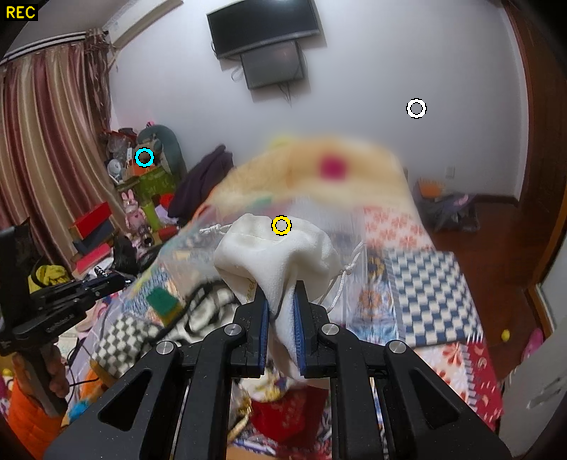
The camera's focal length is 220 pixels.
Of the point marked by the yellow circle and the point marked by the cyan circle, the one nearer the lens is the point marked by the yellow circle.
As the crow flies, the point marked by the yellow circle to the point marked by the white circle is 61.7 in.
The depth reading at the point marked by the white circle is 42.0 in.
